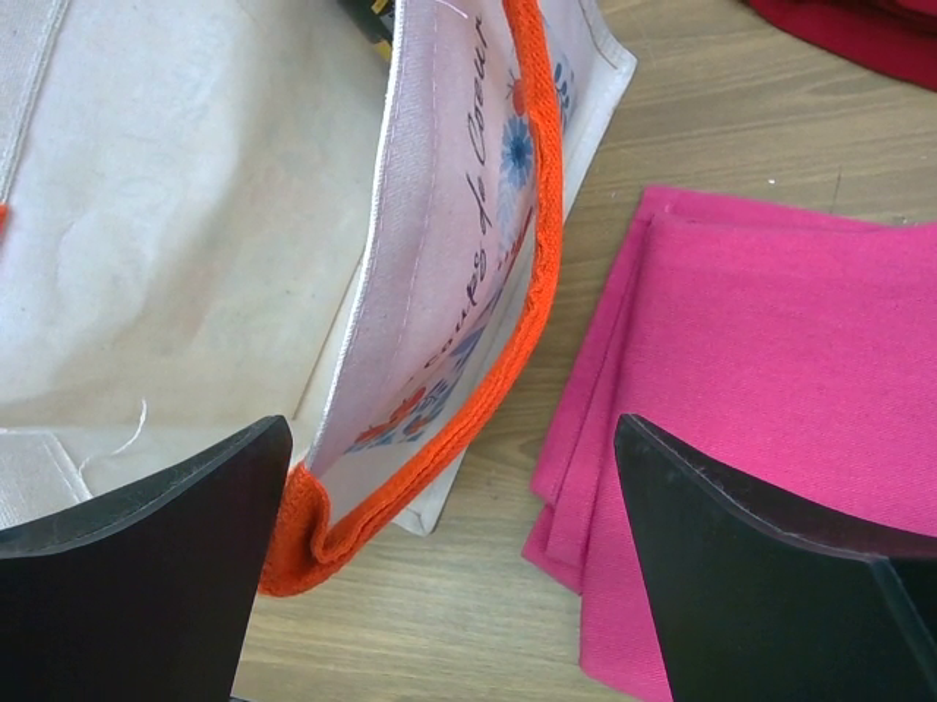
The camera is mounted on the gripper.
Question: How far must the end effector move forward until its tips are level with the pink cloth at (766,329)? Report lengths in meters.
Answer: 0.115 m or so.

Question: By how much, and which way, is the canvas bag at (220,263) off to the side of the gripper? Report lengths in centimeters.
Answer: About 13.5 cm left, I think.

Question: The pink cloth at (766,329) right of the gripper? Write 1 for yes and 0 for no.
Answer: 1

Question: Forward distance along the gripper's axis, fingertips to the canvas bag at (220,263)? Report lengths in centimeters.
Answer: About 16.7 cm.

